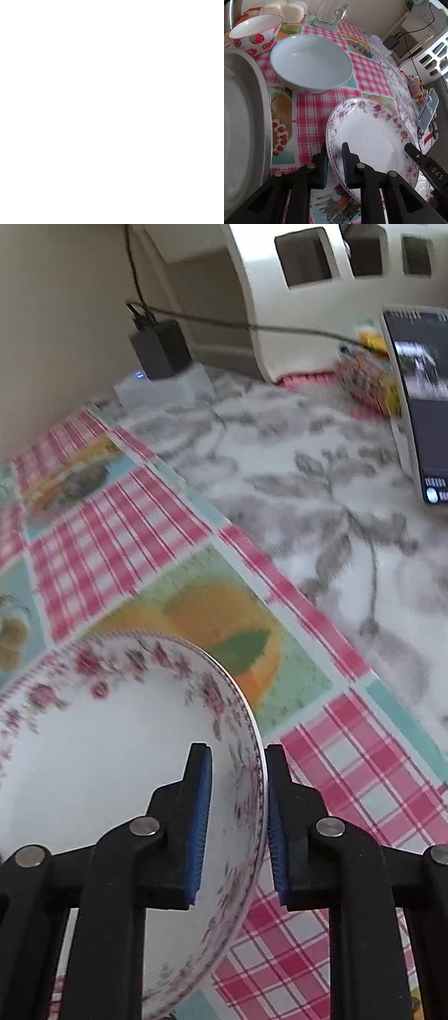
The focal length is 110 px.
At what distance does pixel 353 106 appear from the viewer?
0.162m

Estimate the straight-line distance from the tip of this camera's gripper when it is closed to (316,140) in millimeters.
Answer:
28

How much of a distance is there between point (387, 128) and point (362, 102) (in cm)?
7.7

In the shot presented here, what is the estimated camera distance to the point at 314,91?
11.0 centimetres

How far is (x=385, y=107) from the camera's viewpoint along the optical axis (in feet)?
0.608

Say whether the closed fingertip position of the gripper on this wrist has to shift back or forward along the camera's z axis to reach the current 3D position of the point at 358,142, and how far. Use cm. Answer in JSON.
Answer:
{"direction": "forward", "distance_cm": 2.2}

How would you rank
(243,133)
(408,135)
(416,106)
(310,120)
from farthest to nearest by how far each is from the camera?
1. (416,106)
2. (408,135)
3. (310,120)
4. (243,133)

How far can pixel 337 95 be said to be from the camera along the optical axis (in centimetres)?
18.3

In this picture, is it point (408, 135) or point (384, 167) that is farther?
point (408, 135)

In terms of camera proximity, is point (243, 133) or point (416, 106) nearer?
point (243, 133)

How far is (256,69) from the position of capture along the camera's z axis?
8.3 centimetres

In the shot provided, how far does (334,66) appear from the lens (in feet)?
0.517

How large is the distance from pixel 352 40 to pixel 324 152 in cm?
35.0

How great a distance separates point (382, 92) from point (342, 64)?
0.465 ft

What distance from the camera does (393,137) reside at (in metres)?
0.182

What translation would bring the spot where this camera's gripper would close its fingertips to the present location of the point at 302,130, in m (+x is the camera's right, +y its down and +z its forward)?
(-0.043, -0.018, 0.010)

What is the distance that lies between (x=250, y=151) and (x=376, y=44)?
517mm

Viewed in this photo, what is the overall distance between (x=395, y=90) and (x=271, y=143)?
0.334 metres

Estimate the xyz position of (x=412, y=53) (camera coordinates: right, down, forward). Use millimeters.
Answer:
(372, -292, 353)

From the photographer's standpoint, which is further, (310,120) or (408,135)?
(408,135)

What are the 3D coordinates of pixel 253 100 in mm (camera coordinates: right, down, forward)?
(-88, -14, 88)

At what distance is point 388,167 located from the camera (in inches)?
5.98

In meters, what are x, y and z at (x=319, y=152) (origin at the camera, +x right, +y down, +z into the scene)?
(-0.022, 0.055, 0.137)

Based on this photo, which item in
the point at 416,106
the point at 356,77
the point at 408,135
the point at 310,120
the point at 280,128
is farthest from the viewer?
the point at 416,106

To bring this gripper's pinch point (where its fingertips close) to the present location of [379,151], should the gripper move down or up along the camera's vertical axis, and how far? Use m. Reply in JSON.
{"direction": "down", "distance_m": 0.022}

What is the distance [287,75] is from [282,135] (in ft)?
0.263

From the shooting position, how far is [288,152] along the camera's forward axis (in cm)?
12.0
